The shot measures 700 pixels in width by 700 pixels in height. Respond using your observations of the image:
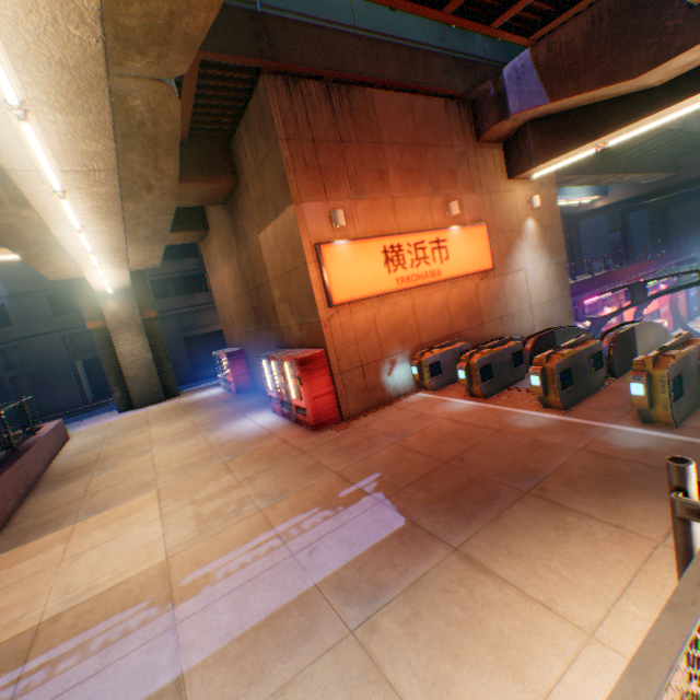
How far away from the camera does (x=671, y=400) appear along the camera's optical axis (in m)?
5.61

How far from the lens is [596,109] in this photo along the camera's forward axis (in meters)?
10.4

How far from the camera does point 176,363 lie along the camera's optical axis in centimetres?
2983

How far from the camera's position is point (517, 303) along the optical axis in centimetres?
1352

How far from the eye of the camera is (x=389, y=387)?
10352 mm

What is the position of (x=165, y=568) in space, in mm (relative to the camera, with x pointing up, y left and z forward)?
(-3163, 2672, 5074)

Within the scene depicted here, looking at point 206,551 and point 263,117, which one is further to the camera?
point 263,117

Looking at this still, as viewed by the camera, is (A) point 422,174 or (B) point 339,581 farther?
(A) point 422,174

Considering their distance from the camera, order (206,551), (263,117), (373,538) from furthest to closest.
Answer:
(263,117) → (206,551) → (373,538)

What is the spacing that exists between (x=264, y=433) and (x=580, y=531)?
25.8 ft

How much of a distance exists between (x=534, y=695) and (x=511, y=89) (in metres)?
13.9

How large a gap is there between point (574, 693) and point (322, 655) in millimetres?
2078

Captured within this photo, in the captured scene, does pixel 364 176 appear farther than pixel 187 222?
No

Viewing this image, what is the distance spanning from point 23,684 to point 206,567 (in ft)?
6.36

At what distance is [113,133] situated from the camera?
4984mm

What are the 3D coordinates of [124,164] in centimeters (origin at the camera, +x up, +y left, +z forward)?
(415, 505, 783)

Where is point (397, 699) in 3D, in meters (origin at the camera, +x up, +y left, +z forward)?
(-2.80, -0.38, 2.81)

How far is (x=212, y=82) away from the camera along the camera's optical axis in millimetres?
9008

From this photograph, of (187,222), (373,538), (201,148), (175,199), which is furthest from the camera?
(187,222)

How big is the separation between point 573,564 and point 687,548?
8.96 ft

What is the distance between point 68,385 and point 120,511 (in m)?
24.7

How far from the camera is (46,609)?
15.6 ft

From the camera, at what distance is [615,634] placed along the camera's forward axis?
2918mm
